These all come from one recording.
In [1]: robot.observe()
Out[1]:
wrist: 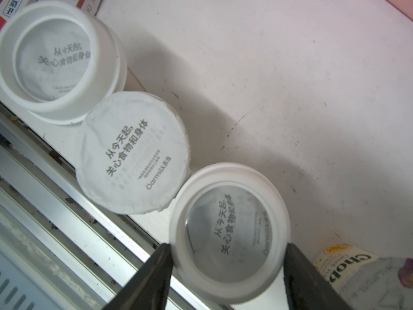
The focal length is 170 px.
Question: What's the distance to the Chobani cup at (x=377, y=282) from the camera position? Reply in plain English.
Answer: 0.102 m.

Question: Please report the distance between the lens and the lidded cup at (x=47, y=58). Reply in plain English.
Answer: Close to 0.122 m.

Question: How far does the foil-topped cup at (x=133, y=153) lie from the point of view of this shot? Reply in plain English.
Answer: 0.113 m, roughly.

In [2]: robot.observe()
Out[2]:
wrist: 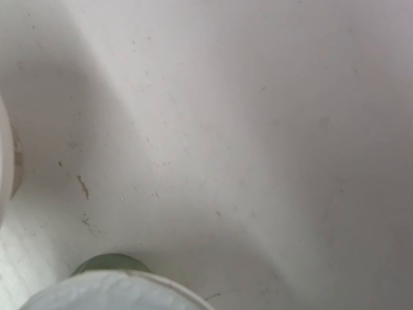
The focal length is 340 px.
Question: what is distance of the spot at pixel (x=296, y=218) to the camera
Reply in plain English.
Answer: Estimated at 0.165 m.

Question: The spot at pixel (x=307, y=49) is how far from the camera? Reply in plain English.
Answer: Approximately 0.168 m.

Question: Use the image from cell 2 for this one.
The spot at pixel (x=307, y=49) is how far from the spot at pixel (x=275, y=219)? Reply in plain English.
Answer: I get 0.070 m.

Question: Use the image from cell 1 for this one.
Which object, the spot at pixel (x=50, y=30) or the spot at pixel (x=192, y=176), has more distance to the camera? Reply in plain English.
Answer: My answer is the spot at pixel (x=50, y=30).

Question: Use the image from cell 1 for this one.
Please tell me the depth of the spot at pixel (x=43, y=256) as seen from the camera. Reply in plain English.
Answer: Around 0.185 m.

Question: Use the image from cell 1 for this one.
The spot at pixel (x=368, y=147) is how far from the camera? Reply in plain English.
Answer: Estimated at 0.156 m.

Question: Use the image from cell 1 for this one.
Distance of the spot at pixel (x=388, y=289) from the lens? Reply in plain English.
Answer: 0.101 m or so.

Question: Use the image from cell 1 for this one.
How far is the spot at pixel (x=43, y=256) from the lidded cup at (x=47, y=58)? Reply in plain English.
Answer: It comes to 0.170 m.

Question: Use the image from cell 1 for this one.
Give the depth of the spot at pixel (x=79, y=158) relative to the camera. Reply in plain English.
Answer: Depth: 0.114 m.

